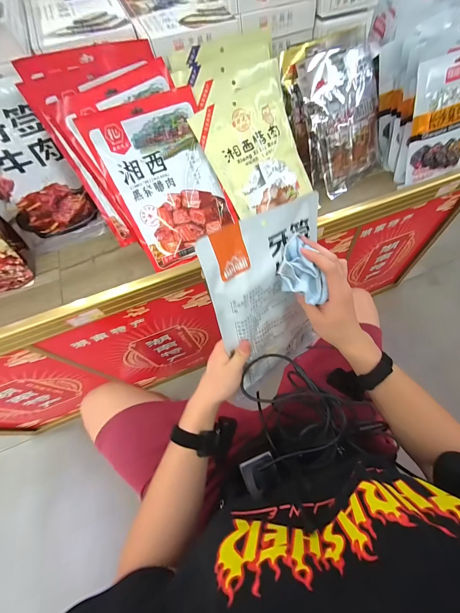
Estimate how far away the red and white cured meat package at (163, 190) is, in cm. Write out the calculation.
Edges: (130, 102), (186, 260)
True size ≈ 34.9 cm
Size in pixels = √((186 - 130)² + (260 - 102)²) = 168 px
Focal length ≈ 260 px
Distance = focal length · true size / size in pixels = 260 · 34.9 / 168 = 54.0 cm
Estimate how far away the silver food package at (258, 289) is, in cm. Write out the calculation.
Edges: (254, 214), (253, 360)
True size ≈ 23.2 cm
Size in pixels = √((254 - 253)² + (360 - 214)²) = 146 px
Distance = focal length · true size / size in pixels = 260 · 23.2 / 146 = 41.3 cm
